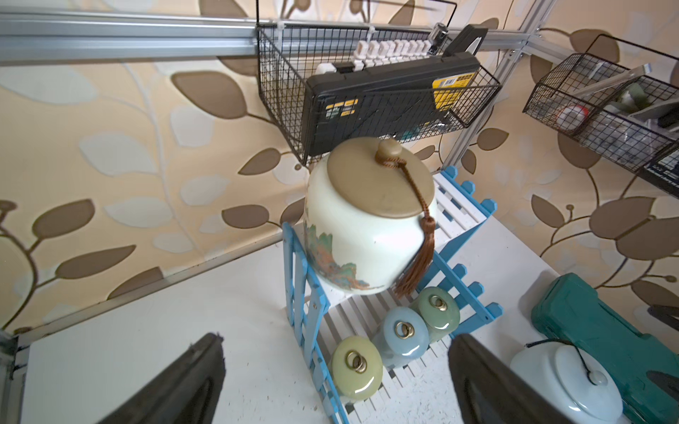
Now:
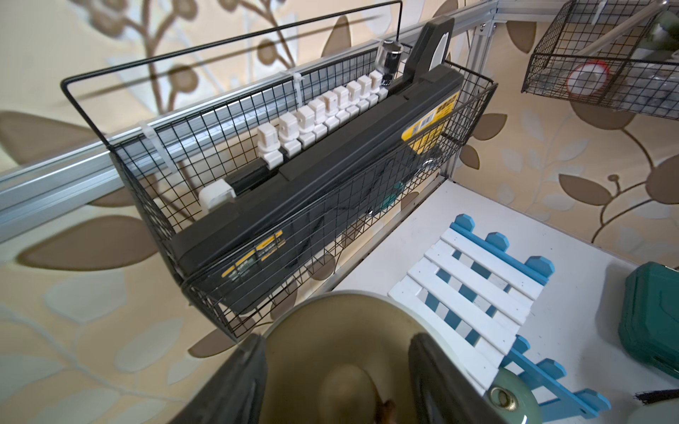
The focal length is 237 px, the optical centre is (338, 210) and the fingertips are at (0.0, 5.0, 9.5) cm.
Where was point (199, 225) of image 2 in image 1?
[323, 76]
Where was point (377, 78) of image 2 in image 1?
[427, 45]
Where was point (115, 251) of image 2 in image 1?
[218, 102]
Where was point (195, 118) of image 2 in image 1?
[305, 29]
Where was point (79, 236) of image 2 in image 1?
[205, 80]
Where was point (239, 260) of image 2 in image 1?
[335, 103]
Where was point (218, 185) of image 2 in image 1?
[328, 65]
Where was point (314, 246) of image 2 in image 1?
[362, 130]
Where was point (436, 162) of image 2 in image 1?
[444, 128]
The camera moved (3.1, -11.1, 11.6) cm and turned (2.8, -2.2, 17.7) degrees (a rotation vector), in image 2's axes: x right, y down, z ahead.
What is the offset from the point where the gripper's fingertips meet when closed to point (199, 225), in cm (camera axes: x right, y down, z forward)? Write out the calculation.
In image 1: (323, 76)
Lens distortion: small, but non-square pixels can throw off triangulation
Estimated depth ≈ 12.4 cm
Right of the camera = (x - centre x) · depth / focal length = (199 - 338) · 12.4 / 237 = -7.3 cm
Down from the camera = (y - centre y) · depth / focal length = (225 - 210) · 12.4 / 237 = 0.8 cm
Offset = (right, down, depth) - fingertips = (-7.3, 0.8, 12.4) - (0.0, 5.0, 9.5) = (-7.3, -4.2, 2.9) cm
Would the fingertips close on that exact spot? no
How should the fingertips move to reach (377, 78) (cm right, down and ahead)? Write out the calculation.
In image 1: (427, 45)
Lens distortion: small, but non-square pixels can throw off triangulation
Estimated depth ≈ 20.6 cm
Right of the camera ≈ 3.4 cm
Down from the camera ≈ -10.8 cm
Offset = (right, down, depth) - fingertips = (3.4, -10.8, 20.6) - (0.0, 5.0, 9.5) = (3.4, -15.8, 11.1) cm
Would the fingertips close on that exact spot? no
